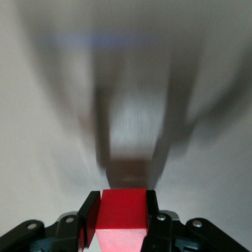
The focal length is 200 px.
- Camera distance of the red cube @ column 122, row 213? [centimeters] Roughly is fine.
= 14
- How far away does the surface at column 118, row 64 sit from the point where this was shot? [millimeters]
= 115
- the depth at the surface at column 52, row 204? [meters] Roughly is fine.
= 0.20
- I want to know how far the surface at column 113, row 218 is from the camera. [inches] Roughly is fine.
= 5
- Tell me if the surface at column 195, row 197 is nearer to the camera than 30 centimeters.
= Yes
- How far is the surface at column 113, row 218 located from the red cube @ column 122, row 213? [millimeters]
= 7
